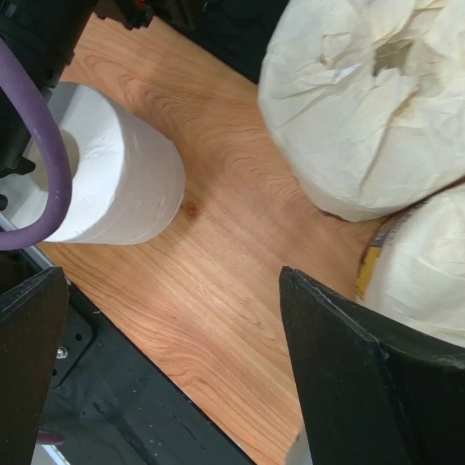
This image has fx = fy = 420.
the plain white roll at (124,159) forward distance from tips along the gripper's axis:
0.101 m
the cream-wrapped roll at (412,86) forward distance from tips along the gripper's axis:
0.072 m
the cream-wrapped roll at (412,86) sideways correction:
0.099 m right
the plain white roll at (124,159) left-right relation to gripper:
left
